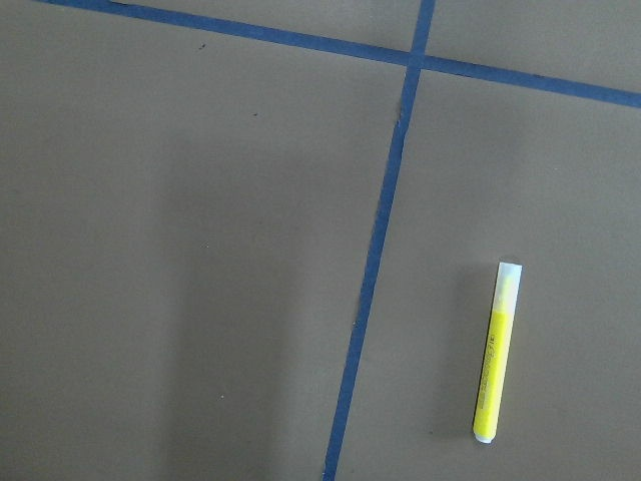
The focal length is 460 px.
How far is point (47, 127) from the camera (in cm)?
36.1
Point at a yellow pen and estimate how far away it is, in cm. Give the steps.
Position in the image: (508, 278)
Opposite edges: (482, 442), (510, 264)
Apparent size = sqrt((510 - 482)^2 + (442 - 264)^2) = 180 px
Real size: about 13.3 cm
Distance from the camera = focal length * real size / apparent size = 460 * 13.3 / 180 = 34.0 cm
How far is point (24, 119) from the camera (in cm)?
36.2
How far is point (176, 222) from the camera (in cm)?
35.7
